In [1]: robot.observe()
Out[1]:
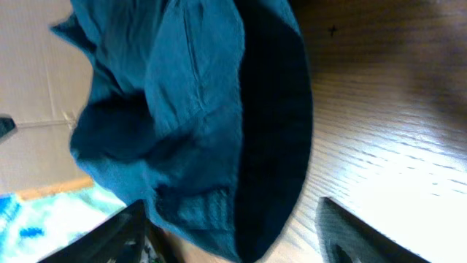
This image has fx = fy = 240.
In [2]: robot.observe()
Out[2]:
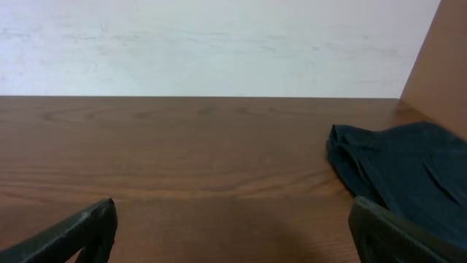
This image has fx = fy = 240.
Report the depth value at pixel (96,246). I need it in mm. 83 millimeters.
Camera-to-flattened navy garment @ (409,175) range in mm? 338 millimeters.
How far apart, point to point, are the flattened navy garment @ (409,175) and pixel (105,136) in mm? 500 millimeters.
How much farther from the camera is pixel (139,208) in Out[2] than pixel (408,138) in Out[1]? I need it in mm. 182 millimeters.
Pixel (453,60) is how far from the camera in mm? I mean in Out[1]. 104 millimeters.
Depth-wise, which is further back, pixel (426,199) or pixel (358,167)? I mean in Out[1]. Pixel (358,167).
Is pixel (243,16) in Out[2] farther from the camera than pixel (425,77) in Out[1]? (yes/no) Yes.
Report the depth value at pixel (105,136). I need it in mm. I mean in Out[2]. 436 millimeters.
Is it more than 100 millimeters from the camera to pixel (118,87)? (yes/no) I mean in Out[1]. Yes.
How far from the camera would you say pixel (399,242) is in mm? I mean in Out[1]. 128 millimeters.
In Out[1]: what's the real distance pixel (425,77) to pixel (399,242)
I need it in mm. 88 millimeters.
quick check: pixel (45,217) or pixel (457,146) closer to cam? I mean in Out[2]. Pixel (45,217).
